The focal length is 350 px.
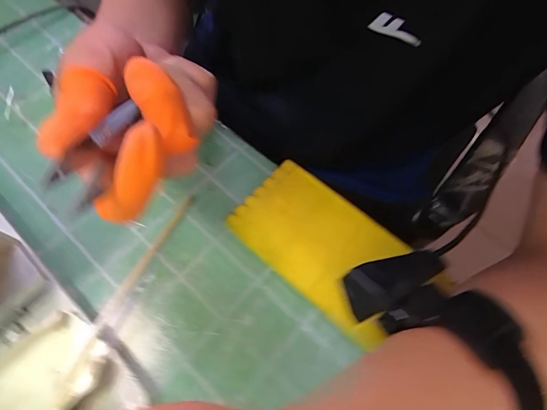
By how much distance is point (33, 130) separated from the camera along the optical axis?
0.335 m

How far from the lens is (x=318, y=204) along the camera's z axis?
28.9cm

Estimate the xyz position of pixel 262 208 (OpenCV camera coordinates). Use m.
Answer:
(-0.009, 0.003, 0.286)

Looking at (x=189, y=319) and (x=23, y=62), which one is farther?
(x=23, y=62)

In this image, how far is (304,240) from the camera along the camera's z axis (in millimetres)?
273

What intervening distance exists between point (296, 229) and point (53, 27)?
353mm

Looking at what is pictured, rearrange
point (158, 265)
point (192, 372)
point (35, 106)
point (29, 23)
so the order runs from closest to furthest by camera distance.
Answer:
point (192, 372) < point (158, 265) < point (35, 106) < point (29, 23)

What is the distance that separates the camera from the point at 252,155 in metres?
0.316

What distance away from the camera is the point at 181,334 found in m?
0.255

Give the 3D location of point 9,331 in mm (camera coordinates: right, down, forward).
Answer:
(-175, 84, 232)

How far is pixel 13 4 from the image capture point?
0.391m

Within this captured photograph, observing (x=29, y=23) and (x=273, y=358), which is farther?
(x=29, y=23)

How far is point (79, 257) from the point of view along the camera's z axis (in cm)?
28.2

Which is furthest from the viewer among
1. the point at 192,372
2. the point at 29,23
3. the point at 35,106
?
the point at 29,23

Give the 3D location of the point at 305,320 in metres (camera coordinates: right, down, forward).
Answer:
(0.024, 0.086, 0.263)

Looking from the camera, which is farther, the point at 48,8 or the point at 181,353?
the point at 48,8

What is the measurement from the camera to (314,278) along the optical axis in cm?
25.8

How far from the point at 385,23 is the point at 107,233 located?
0.268 metres

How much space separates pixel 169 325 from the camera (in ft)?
0.848

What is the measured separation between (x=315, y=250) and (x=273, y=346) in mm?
76

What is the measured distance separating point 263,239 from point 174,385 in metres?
0.119

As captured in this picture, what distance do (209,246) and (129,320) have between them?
0.260 feet

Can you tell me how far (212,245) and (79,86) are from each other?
6.29 inches
